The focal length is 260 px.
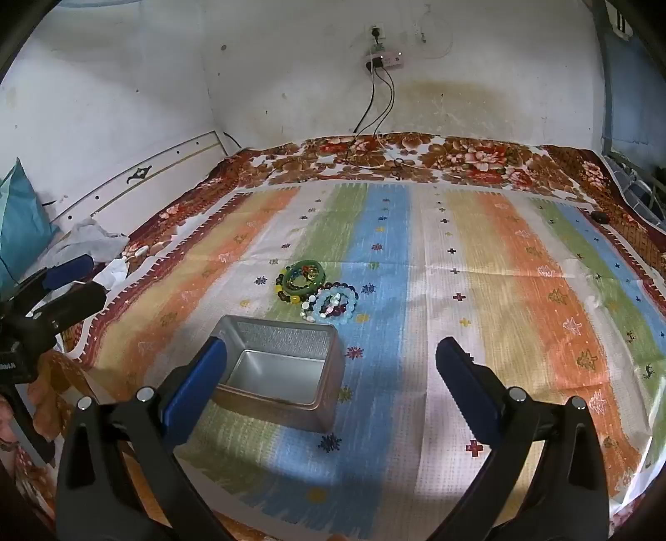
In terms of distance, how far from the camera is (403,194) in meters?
0.67

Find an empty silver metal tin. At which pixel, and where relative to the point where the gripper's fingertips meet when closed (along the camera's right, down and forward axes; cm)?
[279,370], offset (-6.6, 8.7, 16.4)

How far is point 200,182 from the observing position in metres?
1.10

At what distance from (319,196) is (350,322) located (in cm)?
47.9

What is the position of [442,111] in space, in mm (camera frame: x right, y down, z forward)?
(491, -708, 910)

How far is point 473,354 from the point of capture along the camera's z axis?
0.27m

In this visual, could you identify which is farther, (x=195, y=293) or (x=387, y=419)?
(x=195, y=293)

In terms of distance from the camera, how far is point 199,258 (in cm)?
54.5

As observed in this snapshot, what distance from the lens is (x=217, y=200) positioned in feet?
2.81

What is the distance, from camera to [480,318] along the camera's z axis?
31.1cm

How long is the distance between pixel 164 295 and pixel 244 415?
331 millimetres

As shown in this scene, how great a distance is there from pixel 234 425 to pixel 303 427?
8.7cm

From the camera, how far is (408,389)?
0.24 m

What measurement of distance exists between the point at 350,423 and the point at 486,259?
36.7 cm

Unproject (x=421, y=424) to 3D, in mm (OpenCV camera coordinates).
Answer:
(89, 155, 210)

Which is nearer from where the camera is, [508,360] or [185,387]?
[185,387]

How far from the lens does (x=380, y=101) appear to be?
97.2cm

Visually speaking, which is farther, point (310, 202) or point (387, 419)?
point (310, 202)

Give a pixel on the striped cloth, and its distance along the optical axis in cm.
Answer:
[478,271], 38.9 cm
